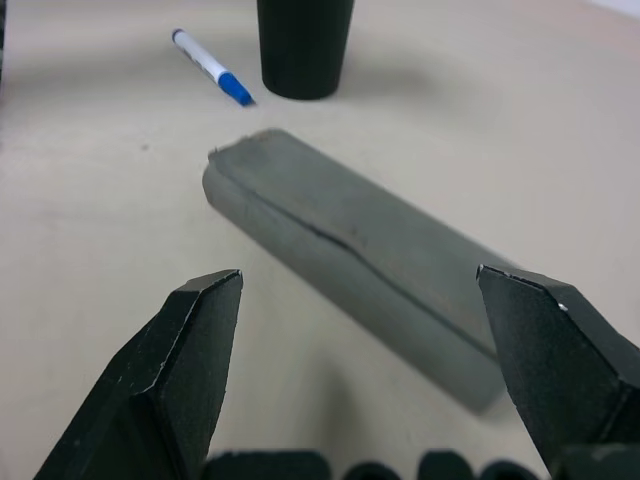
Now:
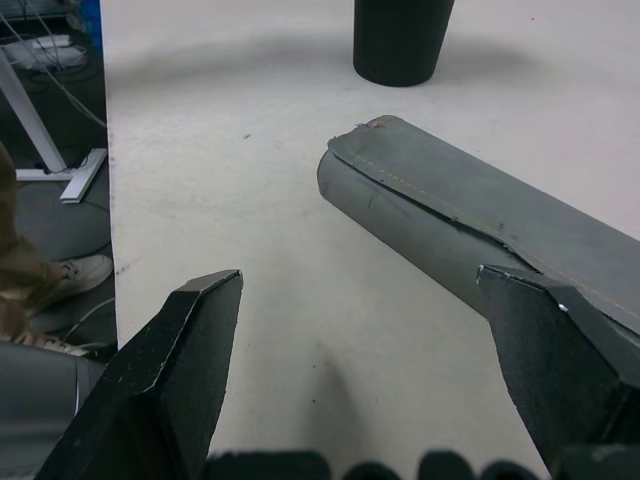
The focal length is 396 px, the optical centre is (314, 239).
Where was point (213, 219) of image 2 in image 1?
[99, 229]
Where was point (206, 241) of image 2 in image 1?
[89, 251]
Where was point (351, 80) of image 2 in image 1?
[256, 91]
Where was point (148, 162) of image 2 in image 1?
[38, 172]
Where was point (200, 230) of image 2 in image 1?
[84, 240]
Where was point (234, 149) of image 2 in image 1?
[130, 159]
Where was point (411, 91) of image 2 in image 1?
[314, 105]
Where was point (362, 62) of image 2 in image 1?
[266, 76]
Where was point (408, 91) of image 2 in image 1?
[311, 105]
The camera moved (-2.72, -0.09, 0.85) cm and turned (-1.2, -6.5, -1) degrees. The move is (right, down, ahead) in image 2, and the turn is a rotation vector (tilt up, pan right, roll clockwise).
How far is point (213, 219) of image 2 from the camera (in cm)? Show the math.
In image 1: (99, 229)
Lens distortion: small
Without the rotation = (99, 229) rotated by (1.2, 6.5, 1) degrees = (154, 218)
Parallax in x = 154 − 213 = -59 px
Pixels from centre = 154 − 314 = -160 px
Depth = (focal length × move right − pixels from centre × move ahead) / parallax = (396 × (-2.72) − (-160) × 0.85) / (-59) = (-1077.12 − (-136)) / (-59) = -941.12 / (-59) = 16.0 cm
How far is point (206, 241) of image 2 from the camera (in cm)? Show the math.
In image 1: (89, 251)
Lens distortion: small
Without the rotation = (89, 251) rotated by (1.2, 6.5, 1) degrees = (145, 239)
Parallax in x = 145 − 206 = -61 px
Pixels from centre = 145 − 314 = -169 px
Depth = (focal length × move right − pixels from centre × move ahead) / parallax = (396 × (-2.72) − (-169) × 0.85) / (-61) = (-1077.12 − (-143.65)) / (-61) = -933.47 / (-61) = 15.3 cm
